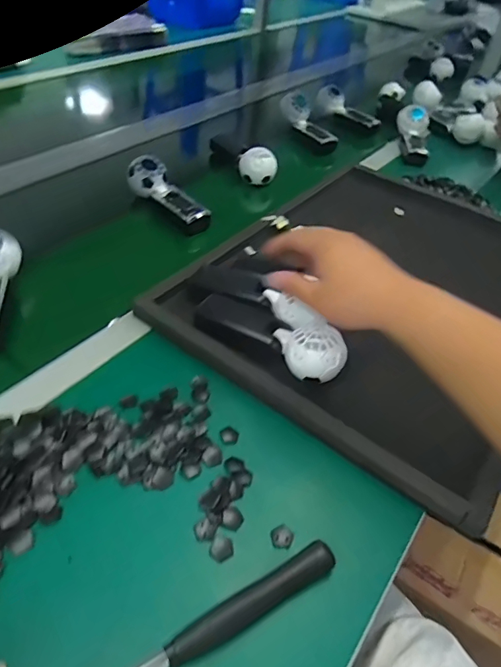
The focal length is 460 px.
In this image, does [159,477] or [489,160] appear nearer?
[159,477]

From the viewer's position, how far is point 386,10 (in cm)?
188.8

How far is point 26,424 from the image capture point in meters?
0.439

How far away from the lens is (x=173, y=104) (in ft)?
6.076

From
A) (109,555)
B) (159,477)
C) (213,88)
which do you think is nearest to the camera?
(109,555)

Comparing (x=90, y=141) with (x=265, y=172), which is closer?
(x=265, y=172)

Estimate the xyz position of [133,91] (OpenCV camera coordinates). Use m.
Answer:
(-0.448, -0.925, 1.771)

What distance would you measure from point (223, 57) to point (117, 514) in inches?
69.66

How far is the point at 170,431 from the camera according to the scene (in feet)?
1.473

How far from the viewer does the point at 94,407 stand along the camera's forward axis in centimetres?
46.9

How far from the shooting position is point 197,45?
1.681 meters

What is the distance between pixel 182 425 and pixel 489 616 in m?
0.736

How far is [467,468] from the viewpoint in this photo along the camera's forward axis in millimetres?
480

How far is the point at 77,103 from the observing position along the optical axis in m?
1.700

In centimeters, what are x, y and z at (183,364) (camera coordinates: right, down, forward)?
(-7.5, 3.4, 51.5)

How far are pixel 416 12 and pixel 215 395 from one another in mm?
2073

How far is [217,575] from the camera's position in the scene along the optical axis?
368 millimetres

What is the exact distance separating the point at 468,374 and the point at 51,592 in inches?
14.38

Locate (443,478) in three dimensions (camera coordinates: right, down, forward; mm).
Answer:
(206, 155, 496)

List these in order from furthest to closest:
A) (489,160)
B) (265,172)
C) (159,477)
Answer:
(489,160), (265,172), (159,477)

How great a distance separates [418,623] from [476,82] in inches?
48.70

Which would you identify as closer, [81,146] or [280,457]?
[280,457]

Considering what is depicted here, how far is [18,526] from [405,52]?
178.4cm
